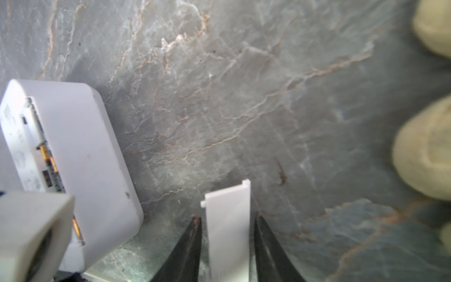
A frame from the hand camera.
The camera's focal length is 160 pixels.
> If the gripper were lined up over the alarm seen at (73,151) but meant to reach the thin flat white plastic strip seen at (228,232), which way should it shift in the image, right or left?
right
> Reading the picture like a line of English text, which of the gold-and-black battery seen at (48,159) or the thin flat white plastic strip seen at (228,232) would you reach first?
the gold-and-black battery
> Would cropping away the left half of this picture keep the gold-and-black battery seen at (48,159) in view?
no
> If you scatter-plot the objects' pixel coordinates on matplotlib's default y-up axes without inverting them, which of the alarm seen at (73,151) or the thin flat white plastic strip seen at (228,232) is plotted higher?
the thin flat white plastic strip
